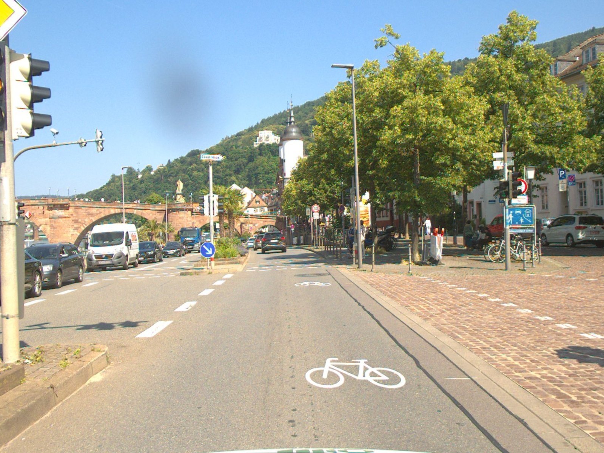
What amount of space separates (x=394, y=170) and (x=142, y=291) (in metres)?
12.0

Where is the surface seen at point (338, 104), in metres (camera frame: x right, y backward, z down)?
(1.83, -30.27, -5.77)

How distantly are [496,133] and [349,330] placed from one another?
16263 millimetres

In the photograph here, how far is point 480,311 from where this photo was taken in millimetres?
10480

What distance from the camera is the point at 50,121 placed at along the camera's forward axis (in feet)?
21.1

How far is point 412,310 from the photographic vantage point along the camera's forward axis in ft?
35.8

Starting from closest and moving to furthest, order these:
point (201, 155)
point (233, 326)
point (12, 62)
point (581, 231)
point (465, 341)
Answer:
point (12, 62)
point (465, 341)
point (233, 326)
point (201, 155)
point (581, 231)

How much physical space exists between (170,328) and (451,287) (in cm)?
747

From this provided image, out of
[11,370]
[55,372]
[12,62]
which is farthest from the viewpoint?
[12,62]

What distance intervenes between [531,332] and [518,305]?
2551mm

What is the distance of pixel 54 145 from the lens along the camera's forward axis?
84.8ft

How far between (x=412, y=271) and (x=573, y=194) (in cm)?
3057

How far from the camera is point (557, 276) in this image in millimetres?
16477

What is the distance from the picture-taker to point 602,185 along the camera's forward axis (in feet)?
138

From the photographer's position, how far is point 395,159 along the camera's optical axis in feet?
80.5

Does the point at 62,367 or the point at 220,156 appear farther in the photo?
the point at 220,156

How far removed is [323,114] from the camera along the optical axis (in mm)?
30164

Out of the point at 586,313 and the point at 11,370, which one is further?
the point at 586,313

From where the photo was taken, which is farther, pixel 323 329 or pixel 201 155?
pixel 201 155

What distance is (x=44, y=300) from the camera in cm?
1663

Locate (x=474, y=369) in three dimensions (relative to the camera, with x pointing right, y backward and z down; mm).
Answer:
(1839, -6522, 1453)

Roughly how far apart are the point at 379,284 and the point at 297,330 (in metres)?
7.11

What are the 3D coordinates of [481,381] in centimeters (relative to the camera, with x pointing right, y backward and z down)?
(177, -604, 145)
